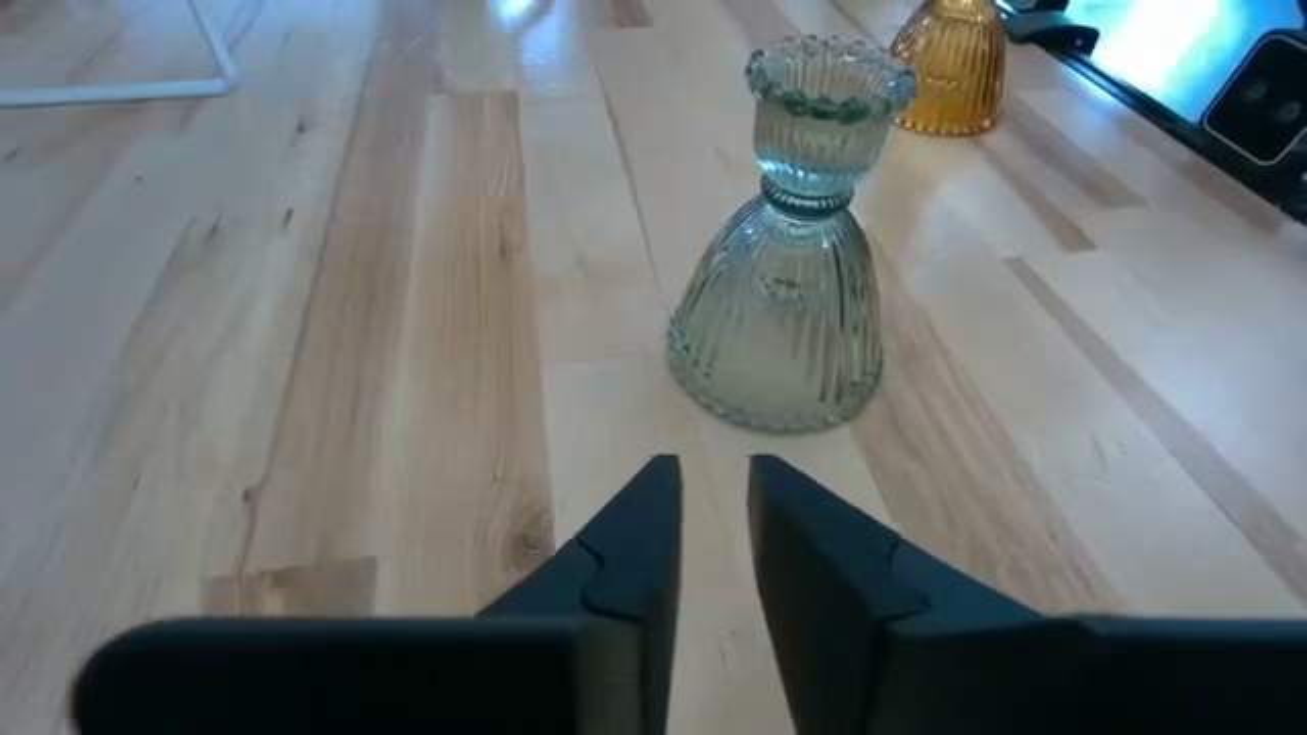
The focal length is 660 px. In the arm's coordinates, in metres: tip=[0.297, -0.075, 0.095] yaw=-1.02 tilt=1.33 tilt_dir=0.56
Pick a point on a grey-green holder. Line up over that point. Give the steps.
Grey-green holder: pixel (787, 307)
Where the gripper would land: (708, 704)
Gap right in the image ≈ 0.025 m
Gap up in the image ≈ 0.085 m
Image right, in the arm's axes = (cos(yaw), sin(yaw)) = (cos(-1.02), sin(-1.02)) = (0.523, -0.852)
Image up, in the arm's axes = (-sin(yaw), cos(yaw)) = (0.852, 0.523)
Move = gap right * image right + gap up * image up = 0.025 * (0.523, -0.852) + 0.085 * (0.852, 0.523) = (0.085, 0.023) m
New position = tip + move = (0.297, -0.075) + (0.085, 0.023) = (0.382, -0.052) m
Length of the move = sqrt(0.085^2 + 0.023^2) = 0.088 m
Lined up to begin with (within 0.02 m)? 0.088 >= 0.02, so no
